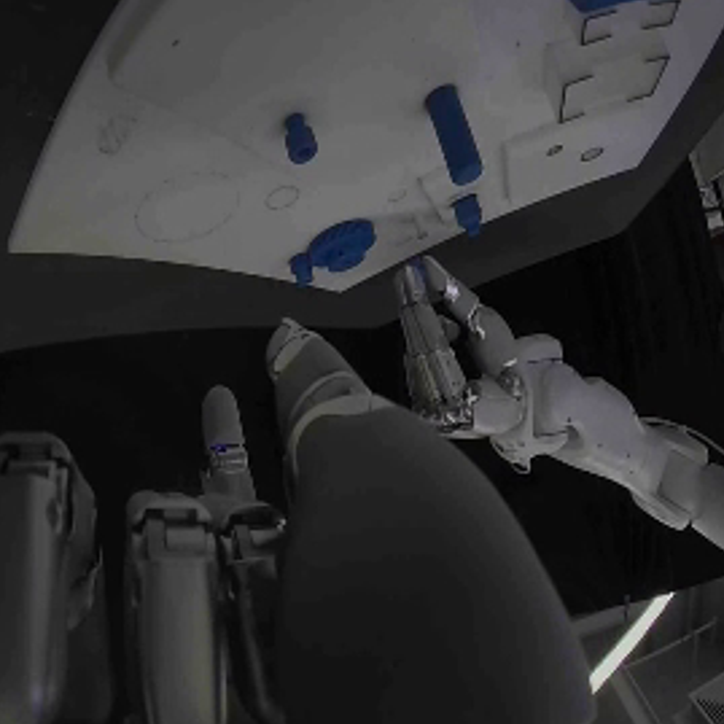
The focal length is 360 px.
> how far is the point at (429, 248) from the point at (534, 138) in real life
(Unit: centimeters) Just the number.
21
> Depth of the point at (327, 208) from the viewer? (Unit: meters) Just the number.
0.27
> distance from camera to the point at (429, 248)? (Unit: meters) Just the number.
0.45
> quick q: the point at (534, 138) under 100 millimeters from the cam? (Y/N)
N
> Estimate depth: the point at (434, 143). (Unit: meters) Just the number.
0.22
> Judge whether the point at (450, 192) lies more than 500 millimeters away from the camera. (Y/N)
N
